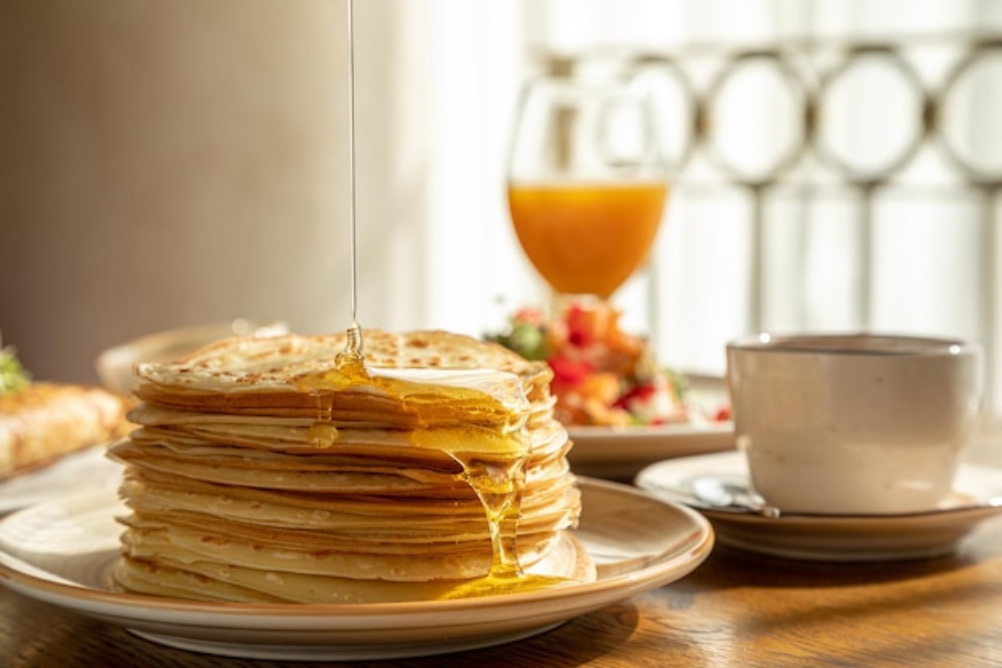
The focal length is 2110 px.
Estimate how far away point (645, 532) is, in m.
0.72
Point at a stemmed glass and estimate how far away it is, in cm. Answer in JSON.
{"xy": [586, 181], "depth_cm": 117.8}
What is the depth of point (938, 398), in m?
0.75
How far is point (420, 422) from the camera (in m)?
0.64
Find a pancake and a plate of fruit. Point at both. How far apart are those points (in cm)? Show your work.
Pancake: at (344, 474), depth ≈ 64.0 cm
Plate of fruit: at (620, 391), depth ≈ 105.8 cm
Difference in the image plane ≈ 10.8 cm
Depth difference = 105.8 - 64.0 = 41.8 cm
Distance = sqrt(difference in the image plane^2 + depth difference^2) = sqrt(10.8^2 + 41.8^2) = 43.2 cm
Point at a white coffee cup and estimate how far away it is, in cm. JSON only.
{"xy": [855, 420], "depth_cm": 75.0}
